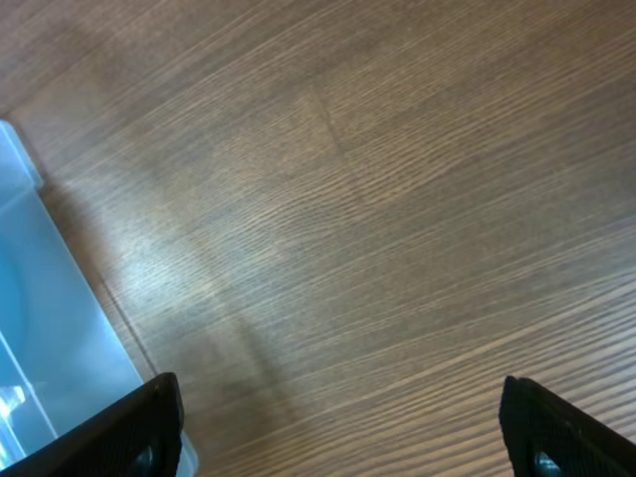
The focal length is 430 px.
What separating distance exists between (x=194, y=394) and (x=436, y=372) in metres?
0.19

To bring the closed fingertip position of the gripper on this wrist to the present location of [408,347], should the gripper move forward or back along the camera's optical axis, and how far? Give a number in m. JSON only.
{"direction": "forward", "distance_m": 0.210}

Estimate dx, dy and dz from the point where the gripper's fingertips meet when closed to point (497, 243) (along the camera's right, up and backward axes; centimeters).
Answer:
(11.5, 3.1, -18.8)

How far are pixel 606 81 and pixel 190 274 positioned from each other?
323mm

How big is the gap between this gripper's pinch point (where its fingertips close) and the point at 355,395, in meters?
0.24

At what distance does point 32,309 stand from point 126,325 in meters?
0.07

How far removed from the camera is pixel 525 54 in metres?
0.27

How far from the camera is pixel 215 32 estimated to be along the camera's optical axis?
0.33 m

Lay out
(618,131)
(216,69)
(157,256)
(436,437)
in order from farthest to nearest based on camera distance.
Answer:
(157,256)
(216,69)
(436,437)
(618,131)

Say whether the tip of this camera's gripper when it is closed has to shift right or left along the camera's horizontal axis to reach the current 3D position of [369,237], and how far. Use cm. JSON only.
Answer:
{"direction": "right", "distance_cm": 2.9}

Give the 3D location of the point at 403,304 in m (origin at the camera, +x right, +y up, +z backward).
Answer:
(0.061, -0.047, -0.303)

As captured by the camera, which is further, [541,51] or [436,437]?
[436,437]

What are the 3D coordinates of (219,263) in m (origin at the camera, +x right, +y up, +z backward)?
(-0.075, -0.019, -0.339)

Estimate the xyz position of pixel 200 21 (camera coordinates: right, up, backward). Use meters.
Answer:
(-0.087, 0.163, -0.329)

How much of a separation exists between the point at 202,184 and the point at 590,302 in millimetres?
289

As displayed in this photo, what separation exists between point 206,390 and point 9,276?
15.9 cm

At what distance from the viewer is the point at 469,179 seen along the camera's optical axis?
0.934 feet

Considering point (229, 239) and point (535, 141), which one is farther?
point (229, 239)

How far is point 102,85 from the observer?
13.96 inches

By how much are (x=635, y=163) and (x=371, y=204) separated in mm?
172

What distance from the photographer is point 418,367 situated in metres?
0.30

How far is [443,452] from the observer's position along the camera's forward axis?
0.30 m

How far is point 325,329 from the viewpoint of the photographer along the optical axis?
12.60 inches

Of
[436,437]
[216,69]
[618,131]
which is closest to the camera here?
[618,131]

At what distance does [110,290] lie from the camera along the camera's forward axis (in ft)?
1.20

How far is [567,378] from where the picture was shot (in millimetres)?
277
